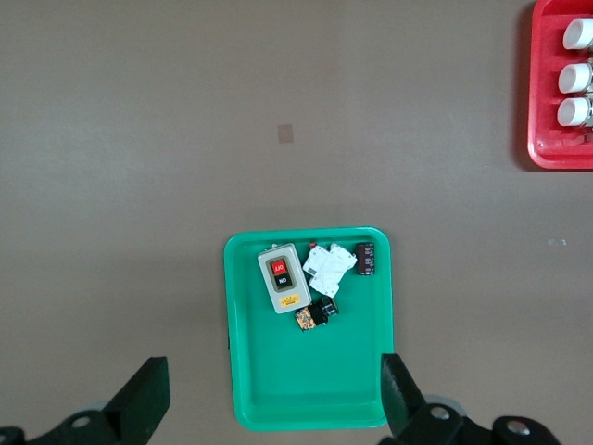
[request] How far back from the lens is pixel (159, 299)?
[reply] 23.9 inches
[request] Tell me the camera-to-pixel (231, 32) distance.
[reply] 22.3 inches
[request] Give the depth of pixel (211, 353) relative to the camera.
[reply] 24.1 inches
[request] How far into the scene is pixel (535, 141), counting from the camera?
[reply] 22.0 inches
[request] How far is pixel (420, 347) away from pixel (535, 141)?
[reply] 14.9 inches
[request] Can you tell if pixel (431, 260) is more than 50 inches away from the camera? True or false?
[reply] false
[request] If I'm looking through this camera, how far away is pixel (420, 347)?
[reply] 23.6 inches
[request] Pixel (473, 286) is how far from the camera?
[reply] 23.2 inches
